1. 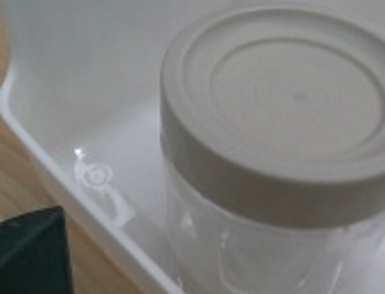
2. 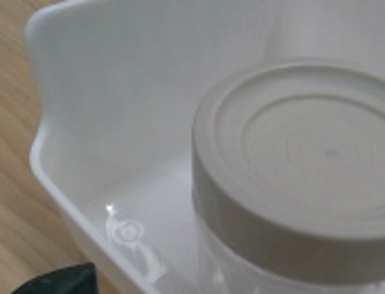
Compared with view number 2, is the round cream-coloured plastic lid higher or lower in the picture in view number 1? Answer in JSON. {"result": "higher"}
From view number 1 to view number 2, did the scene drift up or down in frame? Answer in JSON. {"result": "down"}
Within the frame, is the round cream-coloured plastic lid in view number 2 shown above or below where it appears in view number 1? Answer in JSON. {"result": "below"}
